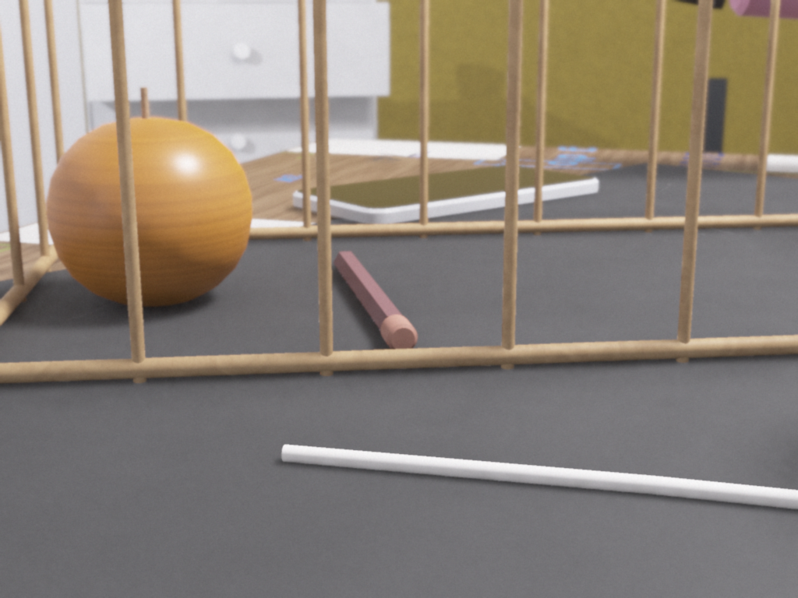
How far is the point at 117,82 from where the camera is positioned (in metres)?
0.279

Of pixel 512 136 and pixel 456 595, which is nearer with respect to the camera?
pixel 456 595

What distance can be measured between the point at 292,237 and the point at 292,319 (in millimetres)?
123

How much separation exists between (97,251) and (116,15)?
93 millimetres

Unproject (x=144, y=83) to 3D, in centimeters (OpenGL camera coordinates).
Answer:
(-43.0, 36.4, -188.6)

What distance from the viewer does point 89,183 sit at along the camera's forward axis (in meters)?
0.344

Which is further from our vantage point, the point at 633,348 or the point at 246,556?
the point at 633,348

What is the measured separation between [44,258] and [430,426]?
21.2cm

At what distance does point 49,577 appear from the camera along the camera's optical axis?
198 millimetres

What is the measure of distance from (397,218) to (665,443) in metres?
0.271

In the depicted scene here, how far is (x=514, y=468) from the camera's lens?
23.5cm

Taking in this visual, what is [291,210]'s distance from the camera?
55.6cm

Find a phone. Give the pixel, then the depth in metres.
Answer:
(443, 195), 0.544 metres

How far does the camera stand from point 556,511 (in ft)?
0.730

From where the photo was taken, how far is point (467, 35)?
3237mm

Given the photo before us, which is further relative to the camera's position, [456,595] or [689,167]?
[689,167]

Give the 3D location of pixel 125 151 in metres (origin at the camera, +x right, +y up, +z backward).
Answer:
(-0.069, 0.038, -0.284)

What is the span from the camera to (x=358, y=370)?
12.06 inches
